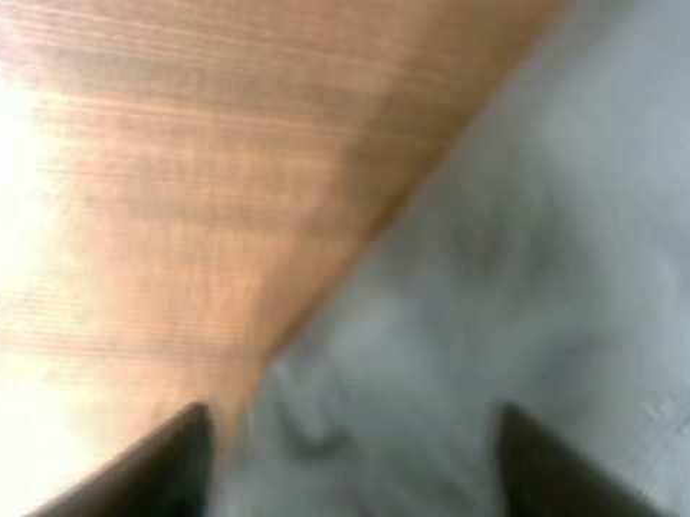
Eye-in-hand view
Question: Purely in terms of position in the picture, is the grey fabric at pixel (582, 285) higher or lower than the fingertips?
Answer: higher

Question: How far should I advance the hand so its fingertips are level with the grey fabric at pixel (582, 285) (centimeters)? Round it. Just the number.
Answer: 12

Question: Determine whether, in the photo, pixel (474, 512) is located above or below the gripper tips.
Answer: below

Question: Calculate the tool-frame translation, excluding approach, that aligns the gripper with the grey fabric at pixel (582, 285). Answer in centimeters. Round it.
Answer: right by 11, then down by 4

